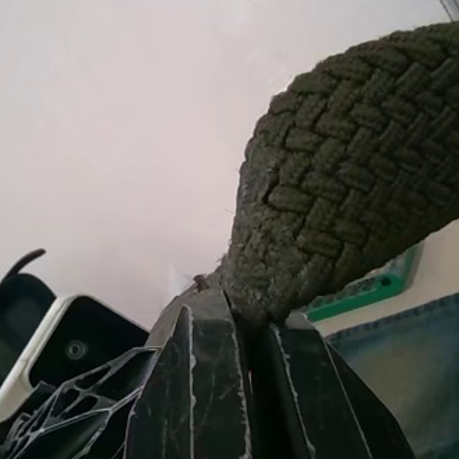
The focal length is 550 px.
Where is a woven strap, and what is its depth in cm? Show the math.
Location: (413, 126)
Edge pixels: (390, 35), (455, 219)
Span in pixels = sqrt((455 - 390)^2 + (219 - 35)^2) = 195 px
True span ≈ 3.0 cm
Distance from the camera = focal length * true span / span in pixels = 550 * 3.0 / 195 = 8.5 cm
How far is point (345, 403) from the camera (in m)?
0.068
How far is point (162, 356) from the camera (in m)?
0.076
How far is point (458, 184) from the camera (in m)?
0.082
